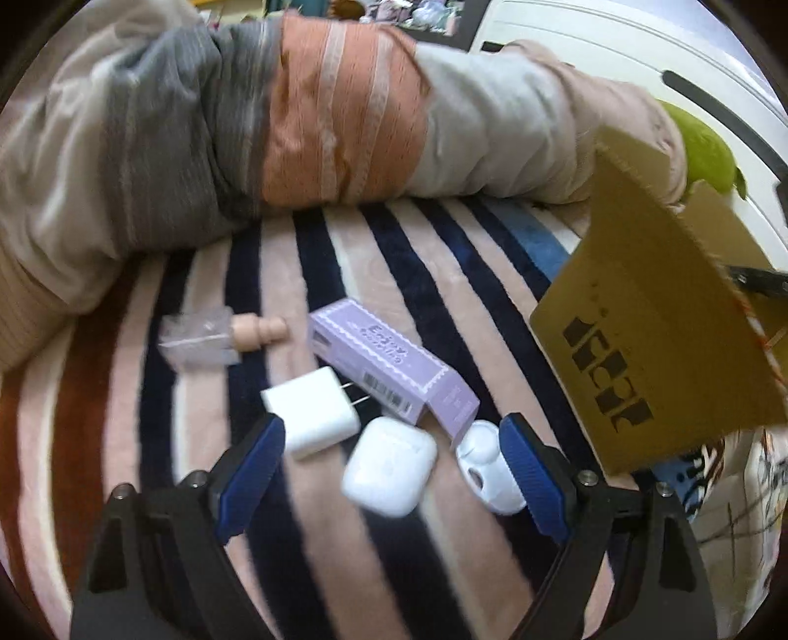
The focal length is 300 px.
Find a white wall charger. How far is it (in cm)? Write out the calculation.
Location: (315, 411)
Opposite edges: (297, 377), (327, 448)
Span in pixels = sqrt((327 - 297)**2 + (448 - 377)**2) = 77 px
Physical span ~ 4.3 cm
Distance = focal length * physical span / span in pixels = 300 * 4.3 / 77 = 16.8 cm
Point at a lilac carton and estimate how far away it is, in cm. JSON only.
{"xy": [388, 371], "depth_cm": 15.6}
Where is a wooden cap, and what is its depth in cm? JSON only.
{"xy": [246, 333], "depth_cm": 17.7}
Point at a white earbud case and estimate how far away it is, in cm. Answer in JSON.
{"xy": [388, 467], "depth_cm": 14.7}
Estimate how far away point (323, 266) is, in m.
0.248
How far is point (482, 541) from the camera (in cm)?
13.9
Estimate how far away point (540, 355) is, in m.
0.224
